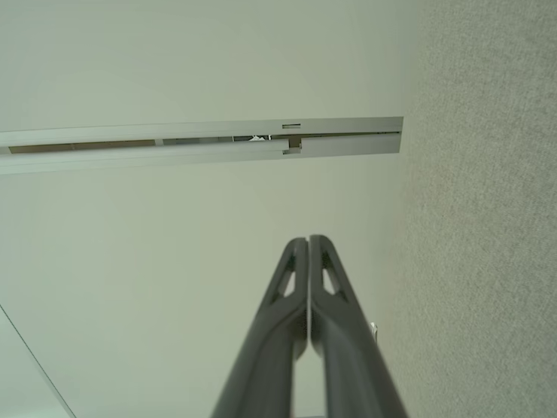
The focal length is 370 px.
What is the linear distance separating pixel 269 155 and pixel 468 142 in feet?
1.717

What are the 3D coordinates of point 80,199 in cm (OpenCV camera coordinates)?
(-40.1, -1.8, 77.0)

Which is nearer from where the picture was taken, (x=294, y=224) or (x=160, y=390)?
(x=294, y=224)

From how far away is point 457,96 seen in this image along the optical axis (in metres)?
0.261

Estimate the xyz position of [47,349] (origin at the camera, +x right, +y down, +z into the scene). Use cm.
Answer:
(-60.4, 36.7, 97.8)

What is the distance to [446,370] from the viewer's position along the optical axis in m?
0.289

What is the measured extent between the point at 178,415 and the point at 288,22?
1.152 metres

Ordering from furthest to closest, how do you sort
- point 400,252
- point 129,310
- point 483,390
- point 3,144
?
1. point 129,310
2. point 3,144
3. point 400,252
4. point 483,390

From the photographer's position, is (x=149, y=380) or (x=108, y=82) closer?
(x=108, y=82)

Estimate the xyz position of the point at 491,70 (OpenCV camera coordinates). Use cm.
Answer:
(12.9, -8.4, 21.8)

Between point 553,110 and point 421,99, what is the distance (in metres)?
0.177

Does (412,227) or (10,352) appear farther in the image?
(10,352)

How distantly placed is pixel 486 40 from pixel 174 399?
47.74 inches

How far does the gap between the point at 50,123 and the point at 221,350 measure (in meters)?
0.688

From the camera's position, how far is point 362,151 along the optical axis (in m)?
0.744

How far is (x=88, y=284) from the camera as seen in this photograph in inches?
34.53

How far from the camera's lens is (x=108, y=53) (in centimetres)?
65.3

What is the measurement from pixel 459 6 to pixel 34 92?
2.346ft

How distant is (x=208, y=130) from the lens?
722mm

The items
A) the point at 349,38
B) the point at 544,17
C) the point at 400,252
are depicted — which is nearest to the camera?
the point at 544,17

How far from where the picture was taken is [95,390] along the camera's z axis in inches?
42.31

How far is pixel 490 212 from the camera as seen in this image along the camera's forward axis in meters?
0.223

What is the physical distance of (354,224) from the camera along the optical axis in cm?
83.2
